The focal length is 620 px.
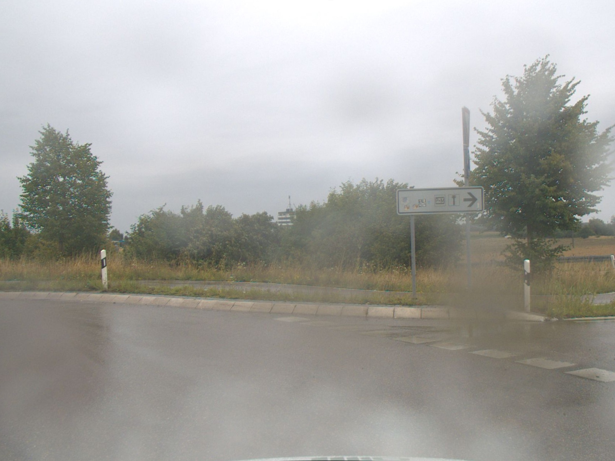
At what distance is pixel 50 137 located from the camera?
27.4 m

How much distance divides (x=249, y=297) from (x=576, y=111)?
10.8 m

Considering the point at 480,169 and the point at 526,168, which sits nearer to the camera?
the point at 526,168

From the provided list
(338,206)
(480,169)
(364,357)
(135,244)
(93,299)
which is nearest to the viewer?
(364,357)

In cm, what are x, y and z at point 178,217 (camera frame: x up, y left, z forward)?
(63, 649, 3142)

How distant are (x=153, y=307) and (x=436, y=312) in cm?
627

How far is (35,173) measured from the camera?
27.5 metres

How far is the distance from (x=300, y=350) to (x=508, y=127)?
12.6 m

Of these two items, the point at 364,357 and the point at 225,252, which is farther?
the point at 225,252

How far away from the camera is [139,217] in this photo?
27.3 m

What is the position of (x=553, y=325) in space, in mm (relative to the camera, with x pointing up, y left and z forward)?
(-1594, -4334, 10812)

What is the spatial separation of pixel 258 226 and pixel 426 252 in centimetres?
771

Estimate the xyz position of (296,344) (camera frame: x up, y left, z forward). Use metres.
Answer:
(-1.52, 0.15, 8.74)

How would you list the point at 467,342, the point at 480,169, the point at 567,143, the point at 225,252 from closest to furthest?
1. the point at 467,342
2. the point at 567,143
3. the point at 480,169
4. the point at 225,252

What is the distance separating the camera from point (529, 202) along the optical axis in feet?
61.9

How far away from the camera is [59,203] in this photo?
26832 millimetres

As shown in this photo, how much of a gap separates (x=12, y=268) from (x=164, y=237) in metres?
6.12

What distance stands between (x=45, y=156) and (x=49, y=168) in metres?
0.82

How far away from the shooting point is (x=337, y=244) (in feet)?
73.9

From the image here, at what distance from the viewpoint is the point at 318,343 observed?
28.9 ft

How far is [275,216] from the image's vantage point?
26.6 m

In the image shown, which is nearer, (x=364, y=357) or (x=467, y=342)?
(x=364, y=357)

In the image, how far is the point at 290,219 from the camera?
25220 mm
